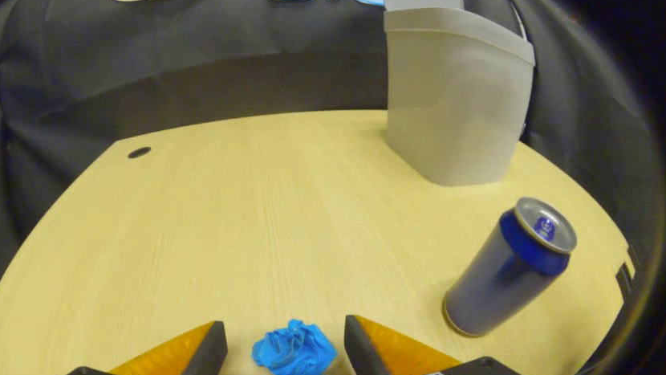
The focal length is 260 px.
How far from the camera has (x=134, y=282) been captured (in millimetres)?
174

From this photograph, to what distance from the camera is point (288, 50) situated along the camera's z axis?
575 mm

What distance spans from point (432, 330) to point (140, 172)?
1.656 ft

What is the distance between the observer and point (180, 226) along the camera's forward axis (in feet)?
0.831

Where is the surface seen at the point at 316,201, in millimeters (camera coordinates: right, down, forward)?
(-20, 20, 312)

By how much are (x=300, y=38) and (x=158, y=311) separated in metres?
0.698

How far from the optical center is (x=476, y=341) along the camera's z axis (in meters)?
0.154

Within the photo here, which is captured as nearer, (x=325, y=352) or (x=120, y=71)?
(x=325, y=352)

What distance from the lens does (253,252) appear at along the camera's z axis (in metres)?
0.230

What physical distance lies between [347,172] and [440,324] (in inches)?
10.63

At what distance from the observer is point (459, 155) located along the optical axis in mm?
333

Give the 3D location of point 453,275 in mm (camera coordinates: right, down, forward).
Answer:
(123, 90, 220)

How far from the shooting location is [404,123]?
0.413m

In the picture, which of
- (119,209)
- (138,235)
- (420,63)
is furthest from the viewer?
(420,63)

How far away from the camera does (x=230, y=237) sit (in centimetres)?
24.6

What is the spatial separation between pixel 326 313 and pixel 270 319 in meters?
0.045

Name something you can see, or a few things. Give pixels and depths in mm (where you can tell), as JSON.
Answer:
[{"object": "garbage bin", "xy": [456, 111], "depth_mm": 304}, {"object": "tabletop", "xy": [246, 223], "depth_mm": 267}, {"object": "pop can", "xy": [509, 266]}, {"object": "crumpled paper", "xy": [294, 354]}]

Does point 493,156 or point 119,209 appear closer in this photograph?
point 119,209
